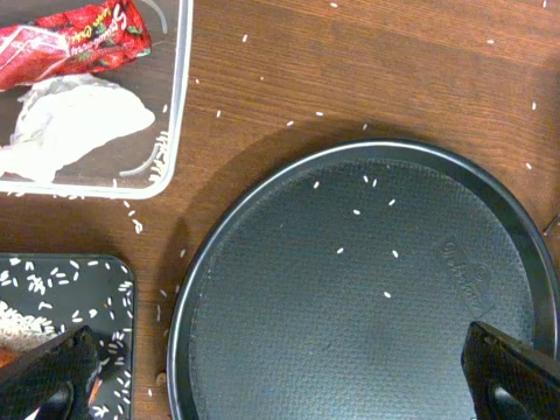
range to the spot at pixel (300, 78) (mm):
331
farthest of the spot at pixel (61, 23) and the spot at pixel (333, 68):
spot at pixel (333, 68)
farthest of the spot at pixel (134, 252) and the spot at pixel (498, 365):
spot at pixel (134, 252)
